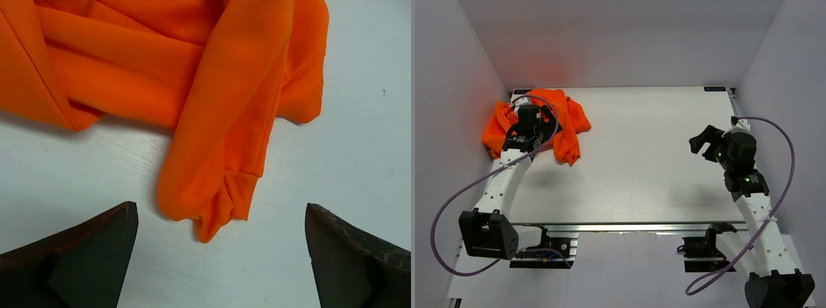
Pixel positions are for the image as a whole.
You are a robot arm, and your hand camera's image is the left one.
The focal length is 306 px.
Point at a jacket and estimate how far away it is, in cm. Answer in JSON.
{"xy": [144, 56], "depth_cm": 28.0}
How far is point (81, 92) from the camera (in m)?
0.274
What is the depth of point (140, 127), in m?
0.323
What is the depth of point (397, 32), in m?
0.433
